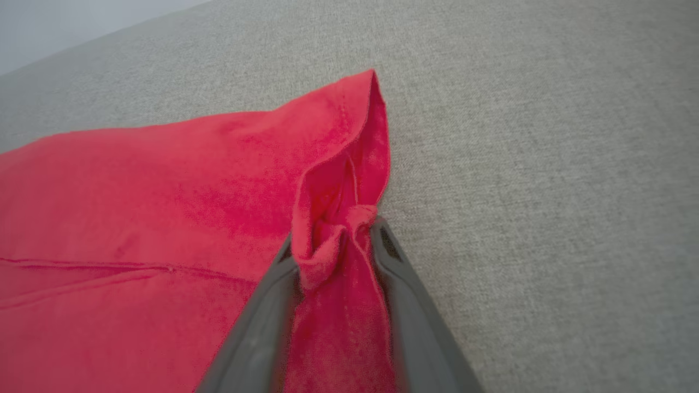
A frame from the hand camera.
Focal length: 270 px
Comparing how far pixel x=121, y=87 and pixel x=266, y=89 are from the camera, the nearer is pixel x=266, y=89.
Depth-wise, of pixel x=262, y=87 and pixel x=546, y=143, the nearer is pixel x=546, y=143.
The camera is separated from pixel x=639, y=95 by 10.9 cm.
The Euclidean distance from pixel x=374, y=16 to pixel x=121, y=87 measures 18.3 cm.
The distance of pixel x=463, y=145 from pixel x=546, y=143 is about 3.2 cm.
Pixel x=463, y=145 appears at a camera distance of 11.2 cm.
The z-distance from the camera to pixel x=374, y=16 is 17.1 cm.
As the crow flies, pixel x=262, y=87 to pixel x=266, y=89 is 0.4 cm.
